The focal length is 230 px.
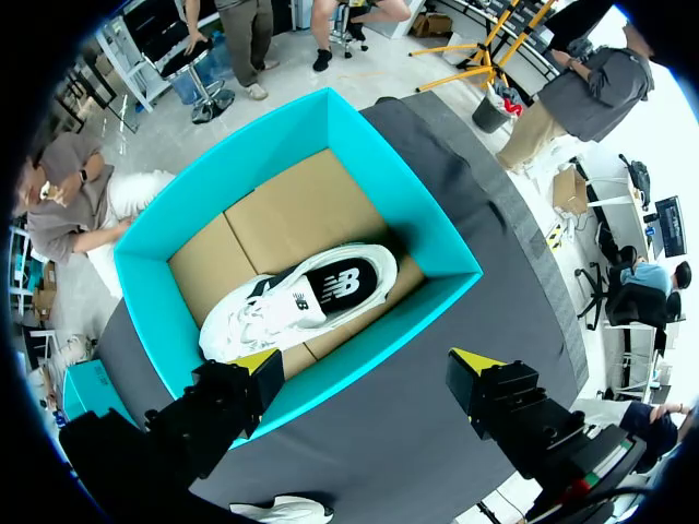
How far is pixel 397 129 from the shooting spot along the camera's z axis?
1.258 feet

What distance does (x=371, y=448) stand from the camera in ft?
1.041

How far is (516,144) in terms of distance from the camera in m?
1.008

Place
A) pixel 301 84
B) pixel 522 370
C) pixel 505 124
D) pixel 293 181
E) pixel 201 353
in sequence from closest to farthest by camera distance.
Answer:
pixel 522 370 → pixel 201 353 → pixel 293 181 → pixel 301 84 → pixel 505 124

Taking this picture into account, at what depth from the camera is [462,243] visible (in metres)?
0.225

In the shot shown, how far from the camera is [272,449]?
0.951ft

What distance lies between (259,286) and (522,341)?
489 mm

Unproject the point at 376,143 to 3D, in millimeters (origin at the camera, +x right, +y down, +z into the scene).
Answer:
(11, -142, 233)

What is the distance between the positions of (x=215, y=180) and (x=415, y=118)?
15.30 inches

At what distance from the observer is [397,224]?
1.075ft

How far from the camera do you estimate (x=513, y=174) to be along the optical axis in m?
1.349

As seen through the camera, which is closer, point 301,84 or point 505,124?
point 301,84

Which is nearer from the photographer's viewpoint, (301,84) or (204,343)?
(204,343)

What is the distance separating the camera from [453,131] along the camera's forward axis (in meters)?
0.408

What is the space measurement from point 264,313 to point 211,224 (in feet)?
0.677

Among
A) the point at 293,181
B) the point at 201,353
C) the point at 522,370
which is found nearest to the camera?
the point at 522,370

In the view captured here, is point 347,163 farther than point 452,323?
No

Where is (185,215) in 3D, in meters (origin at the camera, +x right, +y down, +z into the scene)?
(-0.261, -0.076, 0.247)

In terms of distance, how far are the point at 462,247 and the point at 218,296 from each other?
347 mm

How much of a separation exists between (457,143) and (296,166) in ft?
1.069

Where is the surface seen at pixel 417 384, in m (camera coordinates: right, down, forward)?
(0.084, 0.193, 0.341)

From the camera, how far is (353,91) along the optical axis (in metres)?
1.244

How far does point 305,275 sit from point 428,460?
1.410 feet
